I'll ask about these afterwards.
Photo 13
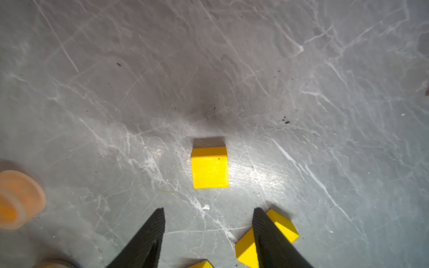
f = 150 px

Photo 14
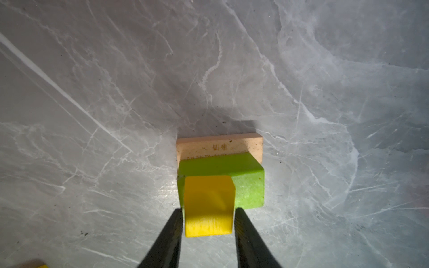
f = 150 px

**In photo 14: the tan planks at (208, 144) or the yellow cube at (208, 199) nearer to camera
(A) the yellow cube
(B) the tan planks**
A

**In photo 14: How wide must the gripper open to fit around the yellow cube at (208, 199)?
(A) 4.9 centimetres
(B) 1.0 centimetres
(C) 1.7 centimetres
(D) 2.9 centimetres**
D

